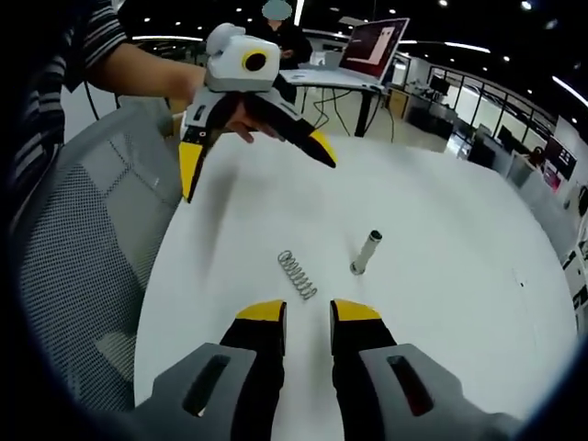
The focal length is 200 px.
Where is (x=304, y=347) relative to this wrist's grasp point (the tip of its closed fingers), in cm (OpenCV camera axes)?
(-0.2, 4.6, 1.1)

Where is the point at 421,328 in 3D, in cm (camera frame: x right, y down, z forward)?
(12.1, 11.1, 14.6)

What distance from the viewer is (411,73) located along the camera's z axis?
142.09 inches

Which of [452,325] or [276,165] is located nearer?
[452,325]

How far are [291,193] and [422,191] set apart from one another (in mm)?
253

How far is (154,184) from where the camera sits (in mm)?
224

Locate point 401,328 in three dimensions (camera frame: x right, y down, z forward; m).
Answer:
(0.097, 0.106, 0.148)

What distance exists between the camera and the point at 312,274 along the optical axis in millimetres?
190

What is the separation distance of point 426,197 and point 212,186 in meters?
0.38

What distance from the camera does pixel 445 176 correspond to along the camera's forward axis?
39.4 centimetres

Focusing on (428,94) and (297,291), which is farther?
(428,94)

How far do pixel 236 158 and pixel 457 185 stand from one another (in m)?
0.52

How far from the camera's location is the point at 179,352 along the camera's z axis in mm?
115

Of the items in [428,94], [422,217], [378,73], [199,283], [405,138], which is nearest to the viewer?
[199,283]

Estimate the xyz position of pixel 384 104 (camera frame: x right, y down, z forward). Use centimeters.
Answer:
(211.5, -291.5, 403.9)

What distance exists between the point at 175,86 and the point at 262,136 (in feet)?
0.90

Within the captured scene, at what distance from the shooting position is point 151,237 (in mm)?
203

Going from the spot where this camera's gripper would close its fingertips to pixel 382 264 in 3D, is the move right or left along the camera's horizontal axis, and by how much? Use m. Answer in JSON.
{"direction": "right", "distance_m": 0.088}

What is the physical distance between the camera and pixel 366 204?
0.28m

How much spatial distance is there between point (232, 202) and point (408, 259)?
9.53 inches

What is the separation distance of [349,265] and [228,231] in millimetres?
145

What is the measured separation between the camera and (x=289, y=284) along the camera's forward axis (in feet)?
0.59

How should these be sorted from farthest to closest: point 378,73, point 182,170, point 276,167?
point 378,73 > point 276,167 > point 182,170

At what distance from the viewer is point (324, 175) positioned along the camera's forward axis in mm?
324

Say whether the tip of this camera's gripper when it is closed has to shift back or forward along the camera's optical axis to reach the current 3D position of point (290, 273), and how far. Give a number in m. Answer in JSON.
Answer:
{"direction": "forward", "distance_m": 0.062}

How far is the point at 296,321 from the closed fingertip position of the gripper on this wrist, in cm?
4.1

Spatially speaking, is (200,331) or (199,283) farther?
(199,283)
